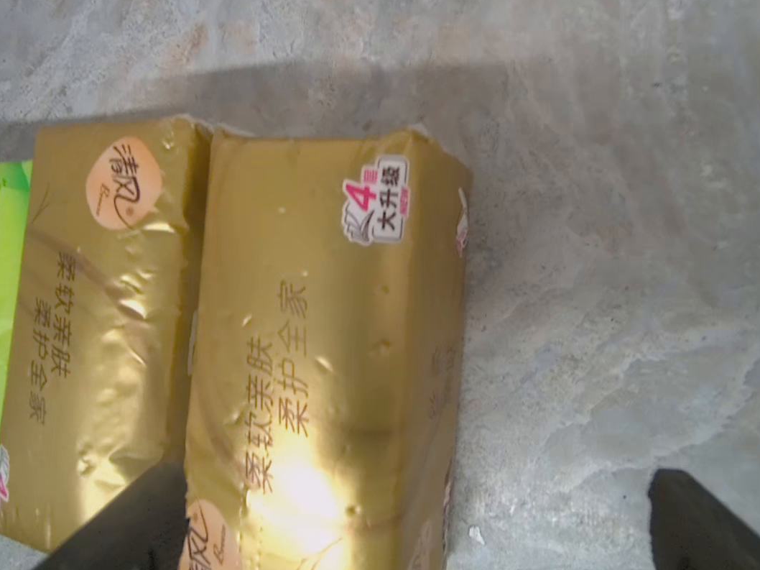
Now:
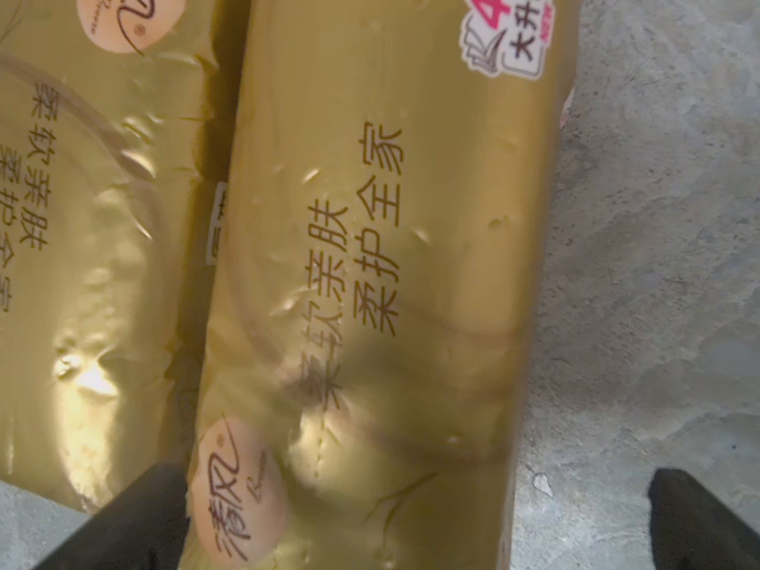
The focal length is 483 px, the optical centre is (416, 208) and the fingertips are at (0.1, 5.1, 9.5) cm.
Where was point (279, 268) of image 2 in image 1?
[229, 387]
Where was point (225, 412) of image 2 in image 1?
[198, 495]
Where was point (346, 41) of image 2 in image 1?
[267, 222]
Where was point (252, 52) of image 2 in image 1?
[208, 224]
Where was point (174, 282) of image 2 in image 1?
[163, 394]
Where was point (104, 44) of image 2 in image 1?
[105, 223]
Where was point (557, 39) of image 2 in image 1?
[414, 210]
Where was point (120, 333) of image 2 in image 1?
[123, 436]
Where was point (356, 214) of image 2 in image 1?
[278, 348]
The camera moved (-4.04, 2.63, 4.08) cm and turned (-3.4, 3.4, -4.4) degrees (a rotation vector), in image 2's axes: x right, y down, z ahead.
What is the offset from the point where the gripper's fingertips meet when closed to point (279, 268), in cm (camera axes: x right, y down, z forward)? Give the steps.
Same point in image 1: (229, 387)
Lens distortion: small
Without the rotation = (229, 387) rotated by (3.4, -3.4, 4.4) degrees = (187, 343)
Disparity in x = 187 - 279 = -92 px
Pixels from centre = 187 - 416 = -229 px
Depth = (focal length · move right - pixels from centre · move ahead) / disparity = (483 · (-4.04) - (-229) · 4.08) / (-92) = (-1951.32 - (-934.32)) / (-92) = -1017 / (-92) = 11.1 cm
Right of the camera = (x - centre x) · depth / focal length = (279 - 416) · 11.1 / 483 = -3.1 cm
Down from the camera = (y - centre y) · depth / focal length = (268 - 208) · 11.1 / 483 = 1.4 cm
Offset = (right, down, depth) - fingertips = (-3.1, 1.4, 11.1) - (0.1, 5.1, 9.5) = (-3.2, -3.7, 1.6) cm
Between the fingers? no
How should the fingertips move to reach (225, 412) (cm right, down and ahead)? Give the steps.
Same point in image 1: (198, 495)
Lens distortion: small
Without the rotation = (198, 495) rotated by (3.4, -3.4, 4.4) degrees = (150, 447)
Disparity in x = 150 - 225 = -75 px
Pixels from centre = 150 - 416 = -266 px
Depth = (focal length · move right - pixels from centre · move ahead) / disparity = (483 · (-4.04) - (-266) · 4.08) / (-75) = (-1951.32 - (-1085.28)) / (-75) = -866.04 / (-75) = 11.5 cm
Right of the camera ≈ -4.5 cm
Down from the camera ≈ 4.5 cm
Offset = (right, down, depth) - fingertips = (-4.5, 4.5, 11.5) - (0.1, 5.1, 9.5) = (-4.6, -0.6, 2.0) cm
Between the fingers? no
